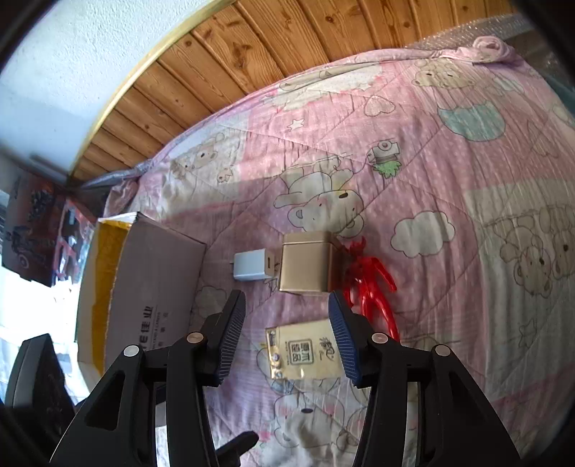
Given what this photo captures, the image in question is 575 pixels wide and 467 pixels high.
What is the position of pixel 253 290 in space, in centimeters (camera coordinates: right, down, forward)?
(-3.6, 6.0, 24.8)

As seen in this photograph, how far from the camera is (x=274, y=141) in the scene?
0.317 meters

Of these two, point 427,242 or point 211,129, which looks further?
point 211,129

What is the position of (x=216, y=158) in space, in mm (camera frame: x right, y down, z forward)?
(-124, -146, 375)

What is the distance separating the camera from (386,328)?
0.552ft

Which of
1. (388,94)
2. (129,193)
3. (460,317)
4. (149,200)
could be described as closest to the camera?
(460,317)

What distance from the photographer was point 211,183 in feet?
1.168

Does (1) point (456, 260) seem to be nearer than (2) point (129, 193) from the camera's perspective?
Yes

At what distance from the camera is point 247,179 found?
0.315 m

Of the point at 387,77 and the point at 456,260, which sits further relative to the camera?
the point at 387,77

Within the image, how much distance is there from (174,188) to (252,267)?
298 mm

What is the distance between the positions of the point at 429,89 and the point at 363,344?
1.144 ft

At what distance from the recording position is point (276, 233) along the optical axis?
0.257 meters

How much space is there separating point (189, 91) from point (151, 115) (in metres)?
0.125

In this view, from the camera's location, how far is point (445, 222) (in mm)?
172

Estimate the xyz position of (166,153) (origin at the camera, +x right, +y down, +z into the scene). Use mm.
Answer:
(-308, -220, 489)

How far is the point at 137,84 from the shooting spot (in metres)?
0.304

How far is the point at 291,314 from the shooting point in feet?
0.709

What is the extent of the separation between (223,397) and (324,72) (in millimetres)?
521

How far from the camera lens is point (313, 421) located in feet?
0.535

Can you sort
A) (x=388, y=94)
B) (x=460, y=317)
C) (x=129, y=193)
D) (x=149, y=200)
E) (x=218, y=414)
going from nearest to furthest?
(x=460, y=317) → (x=218, y=414) → (x=388, y=94) → (x=149, y=200) → (x=129, y=193)

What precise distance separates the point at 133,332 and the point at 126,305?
0.034 metres

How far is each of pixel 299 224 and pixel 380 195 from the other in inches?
3.70
